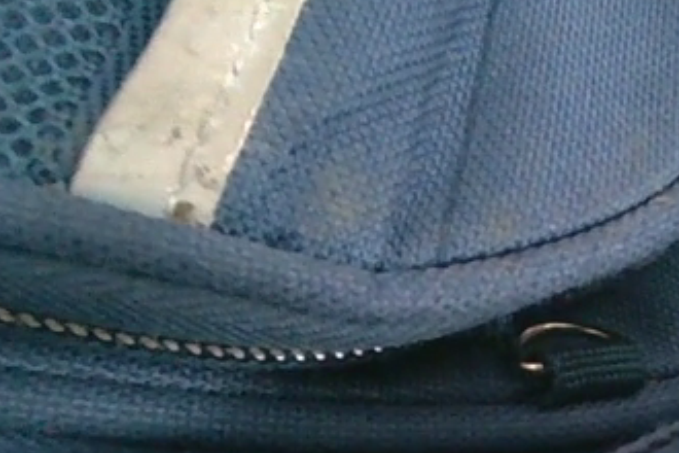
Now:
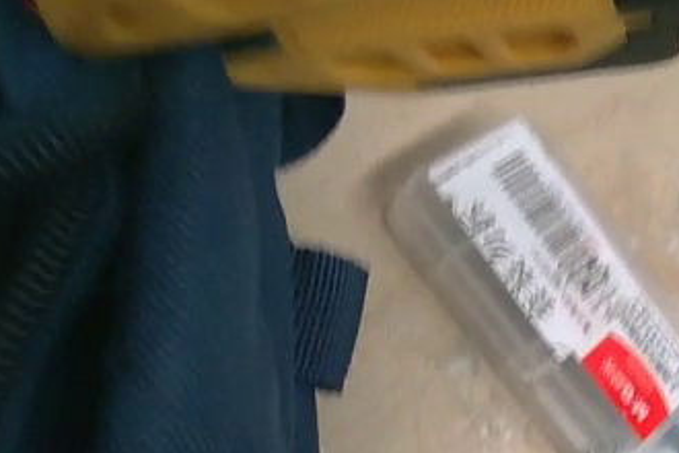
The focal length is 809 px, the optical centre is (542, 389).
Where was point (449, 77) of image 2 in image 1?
moved
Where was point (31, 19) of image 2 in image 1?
moved
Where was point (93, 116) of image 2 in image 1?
moved
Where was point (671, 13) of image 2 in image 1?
moved
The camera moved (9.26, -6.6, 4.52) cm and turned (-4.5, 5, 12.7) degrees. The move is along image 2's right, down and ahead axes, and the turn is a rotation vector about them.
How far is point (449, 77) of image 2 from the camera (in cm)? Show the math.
Same point in image 1: it moved, so can't triangulate
Estimated depth ≈ 8.9 cm
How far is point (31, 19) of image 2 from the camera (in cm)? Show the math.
Same point in image 1: it moved, so can't triangulate
Estimated depth ≈ 7.1 cm
